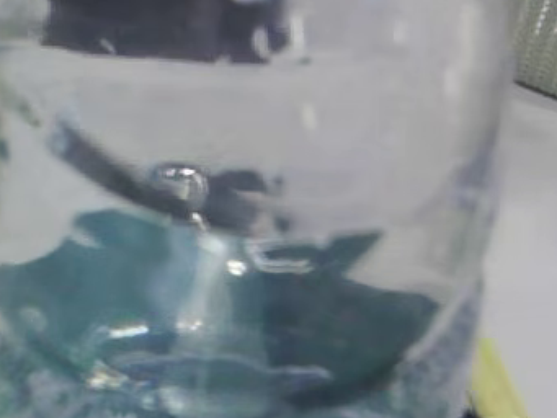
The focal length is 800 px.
> Which has the lower depth value, the surface at (484, 257) or the surface at (551, 8)?
The surface at (484, 257)
> Which has the lower depth value, the surface at (518, 54) or the surface at (544, 296)?
The surface at (544, 296)
> Which has the lower depth value, the surface at (531, 239) or the surface at (521, 82)?
The surface at (531, 239)
> What's the range from the camera to the surface at (477, 368)?
Roughly 308 mm
